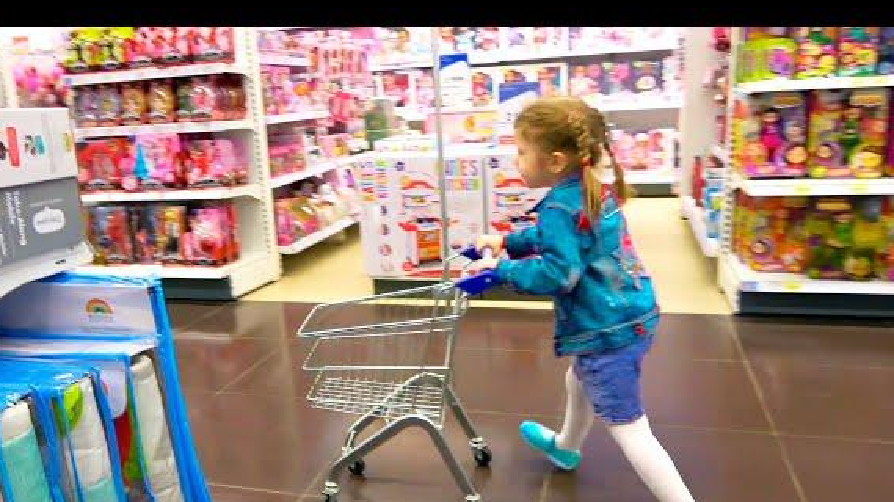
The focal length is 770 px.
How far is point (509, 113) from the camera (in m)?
4.781
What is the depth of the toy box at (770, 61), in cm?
382.2
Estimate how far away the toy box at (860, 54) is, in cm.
363.7
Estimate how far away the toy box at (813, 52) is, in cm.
371.5
